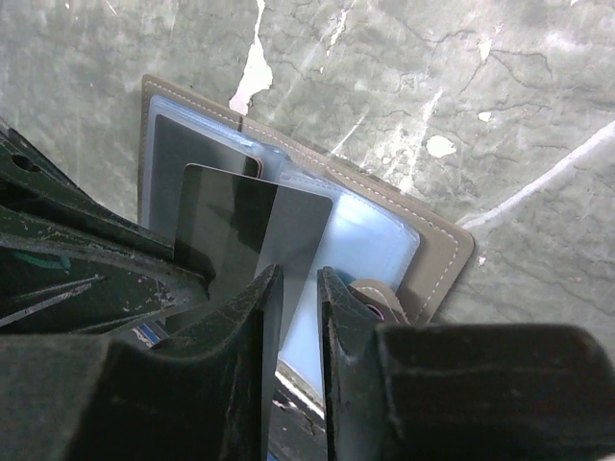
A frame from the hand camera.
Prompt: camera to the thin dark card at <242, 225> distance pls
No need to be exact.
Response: Somewhere near 6 inches.

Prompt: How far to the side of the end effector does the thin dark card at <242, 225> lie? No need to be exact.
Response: 1 inch left to line up with the thin dark card at <242, 225>.

